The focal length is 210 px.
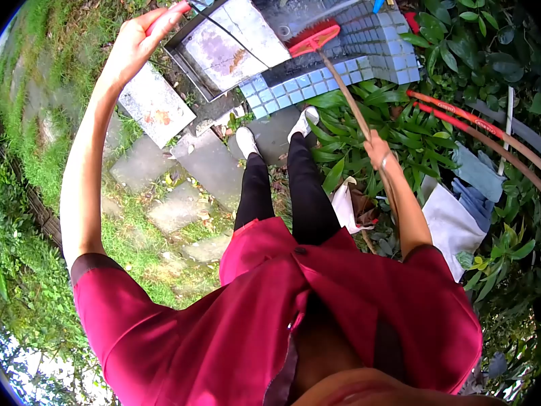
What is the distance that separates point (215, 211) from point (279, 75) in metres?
1.002

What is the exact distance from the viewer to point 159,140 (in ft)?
3.661

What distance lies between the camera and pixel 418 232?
0.327 metres

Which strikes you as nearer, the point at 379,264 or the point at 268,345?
the point at 268,345

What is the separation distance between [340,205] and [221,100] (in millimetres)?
815

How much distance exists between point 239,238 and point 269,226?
84 mm

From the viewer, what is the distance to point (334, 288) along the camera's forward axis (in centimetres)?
19.3

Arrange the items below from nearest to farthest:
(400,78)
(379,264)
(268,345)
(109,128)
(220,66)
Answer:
(268,345)
(379,264)
(400,78)
(220,66)
(109,128)

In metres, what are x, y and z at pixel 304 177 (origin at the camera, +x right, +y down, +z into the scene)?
(0.119, -0.088, 0.712)

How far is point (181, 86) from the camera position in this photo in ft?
3.083

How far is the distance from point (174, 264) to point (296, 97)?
6.638 feet

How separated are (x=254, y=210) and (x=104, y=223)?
5.836 feet

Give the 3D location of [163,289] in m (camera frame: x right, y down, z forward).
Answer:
(-1.383, 1.116, 2.240)

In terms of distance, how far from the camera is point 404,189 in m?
0.364

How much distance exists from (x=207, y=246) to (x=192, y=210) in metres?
0.433

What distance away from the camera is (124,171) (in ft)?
4.130

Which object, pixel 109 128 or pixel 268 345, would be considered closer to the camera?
pixel 268 345

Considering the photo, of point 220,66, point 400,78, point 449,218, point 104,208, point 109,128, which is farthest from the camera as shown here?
point 104,208

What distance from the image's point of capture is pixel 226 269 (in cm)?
49.2

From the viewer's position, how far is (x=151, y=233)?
162.6 cm

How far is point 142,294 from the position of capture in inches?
7.40

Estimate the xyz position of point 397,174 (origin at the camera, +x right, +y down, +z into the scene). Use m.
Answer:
(0.268, -0.061, 0.376)
